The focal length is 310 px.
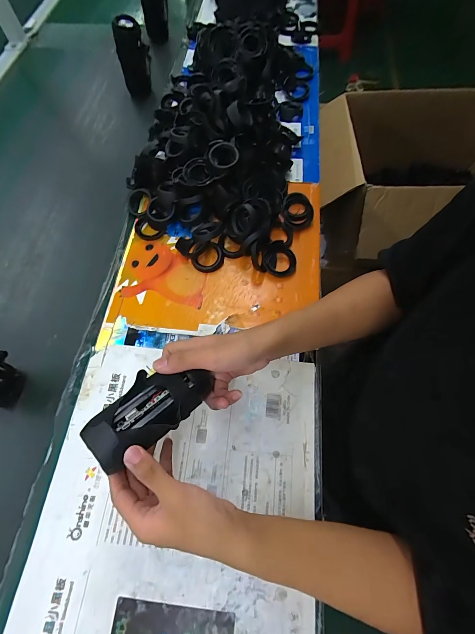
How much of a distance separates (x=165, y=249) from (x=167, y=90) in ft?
1.733

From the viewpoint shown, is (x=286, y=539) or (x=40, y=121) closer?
(x=286, y=539)

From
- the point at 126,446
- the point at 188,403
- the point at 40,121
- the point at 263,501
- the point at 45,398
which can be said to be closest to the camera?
the point at 126,446

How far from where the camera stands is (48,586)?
0.385 m

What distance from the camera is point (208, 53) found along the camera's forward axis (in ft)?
2.396

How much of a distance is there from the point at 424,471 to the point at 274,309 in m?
0.313

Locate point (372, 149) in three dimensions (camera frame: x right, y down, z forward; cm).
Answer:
(43.5, -54.0, 98.9)

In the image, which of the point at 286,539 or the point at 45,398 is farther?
the point at 45,398

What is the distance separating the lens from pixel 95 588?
1.245 ft

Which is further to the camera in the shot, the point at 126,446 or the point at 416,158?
the point at 416,158

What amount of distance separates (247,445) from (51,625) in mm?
312

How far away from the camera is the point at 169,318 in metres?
0.534

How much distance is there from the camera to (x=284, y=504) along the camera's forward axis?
0.419 m

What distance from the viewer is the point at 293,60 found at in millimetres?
820

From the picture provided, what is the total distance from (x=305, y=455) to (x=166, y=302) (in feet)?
1.110

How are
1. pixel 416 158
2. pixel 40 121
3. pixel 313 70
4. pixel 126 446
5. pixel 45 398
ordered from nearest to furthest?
pixel 126 446 < pixel 45 398 < pixel 313 70 < pixel 40 121 < pixel 416 158

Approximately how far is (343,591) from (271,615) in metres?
0.117

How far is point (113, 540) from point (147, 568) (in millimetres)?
57

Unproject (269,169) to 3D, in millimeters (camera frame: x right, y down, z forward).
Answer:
(66, -306, 635)

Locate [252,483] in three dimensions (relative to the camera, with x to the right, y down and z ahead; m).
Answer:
(0.021, 0.235, 0.430)

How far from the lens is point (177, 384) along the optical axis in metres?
0.363

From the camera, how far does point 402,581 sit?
31.9 centimetres

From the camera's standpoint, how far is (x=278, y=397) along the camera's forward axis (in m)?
0.474
